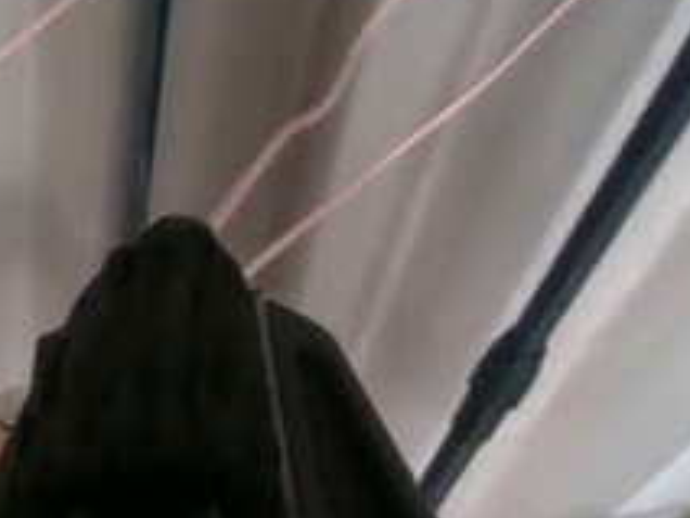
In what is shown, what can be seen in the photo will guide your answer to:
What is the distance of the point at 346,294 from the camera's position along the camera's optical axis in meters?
1.051

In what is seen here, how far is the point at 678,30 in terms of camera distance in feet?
2.429

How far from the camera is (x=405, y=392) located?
113.9cm

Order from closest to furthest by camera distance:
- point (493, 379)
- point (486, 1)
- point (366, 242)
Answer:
point (493, 379), point (486, 1), point (366, 242)

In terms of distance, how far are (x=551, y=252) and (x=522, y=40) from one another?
0.171m

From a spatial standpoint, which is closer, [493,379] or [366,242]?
[493,379]

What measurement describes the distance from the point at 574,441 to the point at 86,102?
2.009 ft

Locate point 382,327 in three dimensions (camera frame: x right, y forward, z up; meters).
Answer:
(0.035, 1.139, -0.073)

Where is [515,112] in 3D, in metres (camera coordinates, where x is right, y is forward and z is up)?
(0.125, 0.868, 0.110)

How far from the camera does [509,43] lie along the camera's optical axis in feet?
2.778

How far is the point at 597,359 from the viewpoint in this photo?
1088 mm

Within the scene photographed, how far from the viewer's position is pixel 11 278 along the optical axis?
4.061ft

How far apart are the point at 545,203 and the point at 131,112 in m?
0.354

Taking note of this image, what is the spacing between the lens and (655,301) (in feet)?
3.289

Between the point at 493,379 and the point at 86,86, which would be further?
the point at 86,86

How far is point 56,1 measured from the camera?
91.0 cm

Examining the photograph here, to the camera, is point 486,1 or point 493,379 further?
point 486,1

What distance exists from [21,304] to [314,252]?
48.5 cm

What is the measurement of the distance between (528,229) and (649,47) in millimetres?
193

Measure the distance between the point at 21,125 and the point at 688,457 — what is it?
0.723 m

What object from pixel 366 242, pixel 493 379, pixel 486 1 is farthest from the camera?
pixel 366 242

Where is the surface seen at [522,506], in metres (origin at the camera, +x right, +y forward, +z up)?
(0.202, 1.265, -0.289)

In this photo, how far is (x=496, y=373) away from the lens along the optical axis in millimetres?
629
